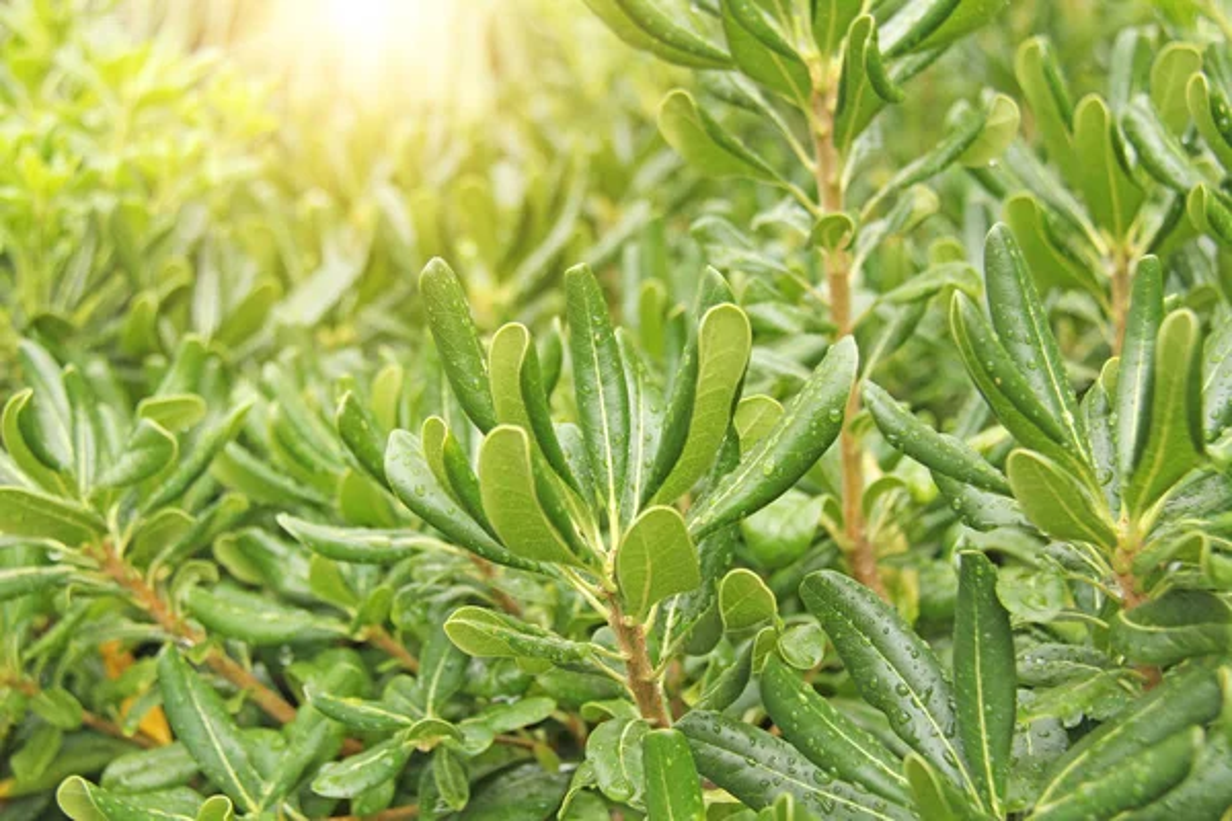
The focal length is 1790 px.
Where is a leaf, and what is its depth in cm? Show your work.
Pixel: (984, 678)
Edge pixels: (976, 553), (996, 815)
Size in the image = √((996 − 976)² + (815 − 553)²) = 263 px
Actual size ≈ 6.8 cm
Depth = focal length × actual size ÷ size in the image = 1790 × 6.8 ÷ 263 = 46.3 cm
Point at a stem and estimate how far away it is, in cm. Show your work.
Pixel: (842, 327)
Edge pixels: (822, 81), (867, 585)
Size in the image = √((867 − 822)² + (585 − 81)²) = 506 px
Actual size ≈ 16.8 cm
Depth = focal length × actual size ÷ size in the image = 1790 × 16.8 ÷ 506 = 59.4 cm
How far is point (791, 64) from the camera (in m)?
0.560
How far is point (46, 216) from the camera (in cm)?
76.8
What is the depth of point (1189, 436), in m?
0.430
